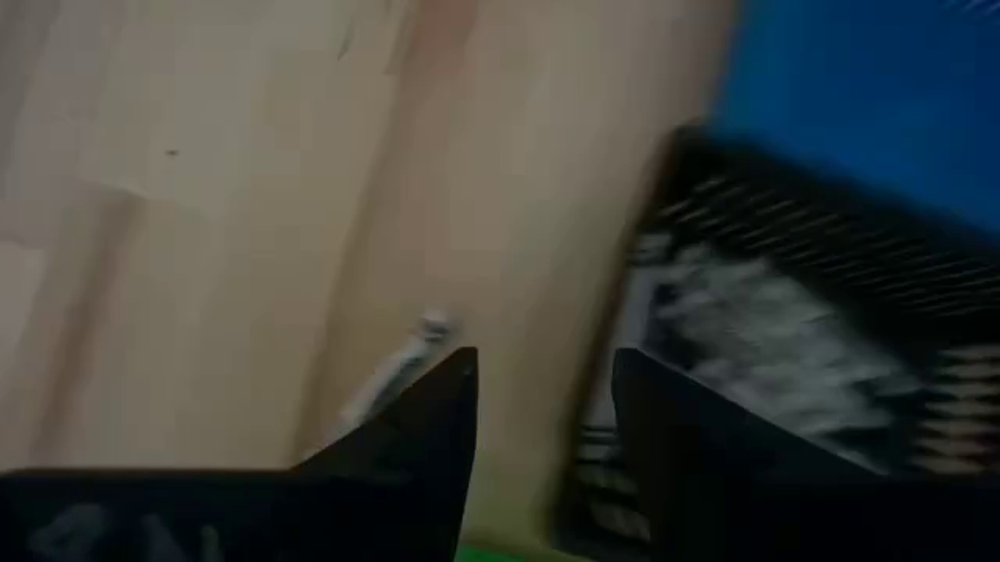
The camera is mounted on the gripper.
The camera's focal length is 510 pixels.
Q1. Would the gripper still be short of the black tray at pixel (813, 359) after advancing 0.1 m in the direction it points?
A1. No.

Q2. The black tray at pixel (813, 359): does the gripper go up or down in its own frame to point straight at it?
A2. Down.

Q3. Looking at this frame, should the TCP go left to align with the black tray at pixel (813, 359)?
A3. No.

